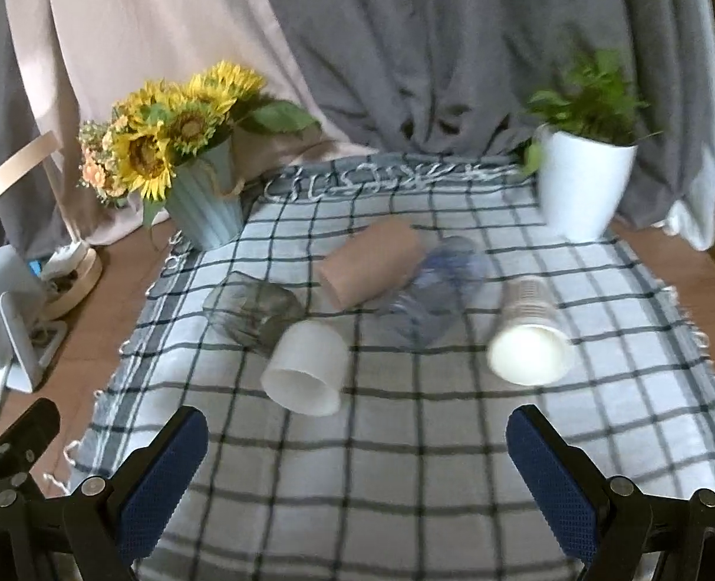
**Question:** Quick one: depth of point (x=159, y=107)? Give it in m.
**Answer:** Roughly 0.361 metres.

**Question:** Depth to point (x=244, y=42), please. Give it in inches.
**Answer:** The camera is 17.4 inches from point (x=244, y=42).

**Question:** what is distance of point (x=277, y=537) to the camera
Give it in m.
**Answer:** 0.233 metres, roughly.

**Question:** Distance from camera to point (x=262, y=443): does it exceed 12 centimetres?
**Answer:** Yes

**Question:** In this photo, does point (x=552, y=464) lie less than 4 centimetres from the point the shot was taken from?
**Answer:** No

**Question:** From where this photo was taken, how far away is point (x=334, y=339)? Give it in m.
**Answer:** Depth: 0.312 metres.

